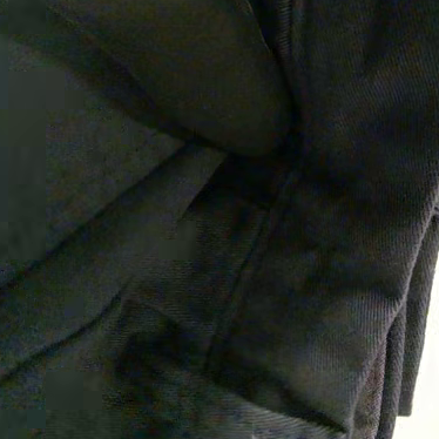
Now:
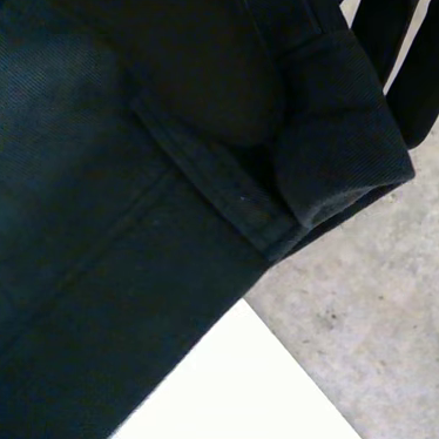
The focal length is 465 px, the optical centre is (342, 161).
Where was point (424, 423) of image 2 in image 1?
out of view
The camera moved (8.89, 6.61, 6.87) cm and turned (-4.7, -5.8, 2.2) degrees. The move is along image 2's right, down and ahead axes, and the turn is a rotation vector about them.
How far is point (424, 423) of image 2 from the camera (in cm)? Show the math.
Match in image 1: out of view, so can't triangulate
Depth ~ 52.7 cm
